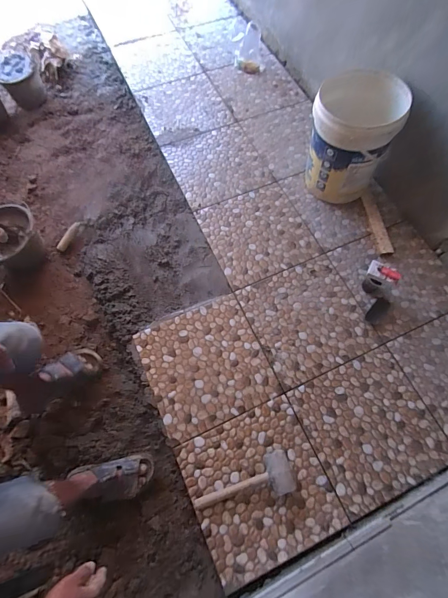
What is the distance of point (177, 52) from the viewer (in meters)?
1.744

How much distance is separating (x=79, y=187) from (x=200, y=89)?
79.9 centimetres

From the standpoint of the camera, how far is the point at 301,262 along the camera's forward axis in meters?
1.250

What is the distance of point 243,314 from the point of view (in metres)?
1.168

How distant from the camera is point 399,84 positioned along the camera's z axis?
3.637 feet

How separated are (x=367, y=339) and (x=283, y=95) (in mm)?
1304

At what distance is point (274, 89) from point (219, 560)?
77.97 inches

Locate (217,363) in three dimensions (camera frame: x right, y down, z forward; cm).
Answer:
(-2.4, 22.2, 110.6)

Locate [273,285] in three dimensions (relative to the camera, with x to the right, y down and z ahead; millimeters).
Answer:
(186, -52, 1212)

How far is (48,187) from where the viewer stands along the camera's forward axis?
1.399 meters

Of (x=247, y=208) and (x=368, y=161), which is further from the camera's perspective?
(x=247, y=208)

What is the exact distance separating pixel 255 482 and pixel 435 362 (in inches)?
28.55

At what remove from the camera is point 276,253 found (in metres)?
1.256

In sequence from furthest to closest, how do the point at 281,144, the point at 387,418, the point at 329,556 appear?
the point at 281,144 > the point at 387,418 > the point at 329,556

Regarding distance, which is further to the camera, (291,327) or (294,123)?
(294,123)

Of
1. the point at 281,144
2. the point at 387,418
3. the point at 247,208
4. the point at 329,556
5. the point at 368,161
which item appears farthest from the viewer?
the point at 281,144

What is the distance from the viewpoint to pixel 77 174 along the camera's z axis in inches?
56.90

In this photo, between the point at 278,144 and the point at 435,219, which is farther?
the point at 278,144

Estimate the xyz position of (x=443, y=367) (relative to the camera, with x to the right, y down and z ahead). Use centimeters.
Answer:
(74.8, 23.4, 109.4)

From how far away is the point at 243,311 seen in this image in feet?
3.846

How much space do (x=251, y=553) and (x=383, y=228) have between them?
4.065 ft

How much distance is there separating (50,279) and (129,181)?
0.551m

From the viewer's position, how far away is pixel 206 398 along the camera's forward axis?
3.473 feet
